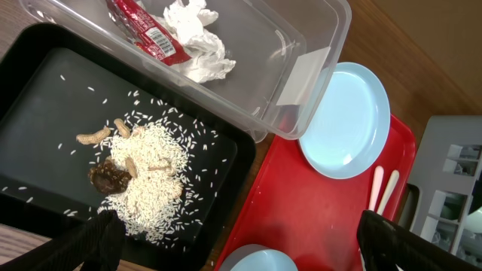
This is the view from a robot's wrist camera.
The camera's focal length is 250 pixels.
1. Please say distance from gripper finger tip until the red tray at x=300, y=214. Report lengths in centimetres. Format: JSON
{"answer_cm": 32.0}
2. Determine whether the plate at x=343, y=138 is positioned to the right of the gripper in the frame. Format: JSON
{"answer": true}
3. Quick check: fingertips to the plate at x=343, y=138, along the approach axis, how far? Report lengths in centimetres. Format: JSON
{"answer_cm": 29.9}
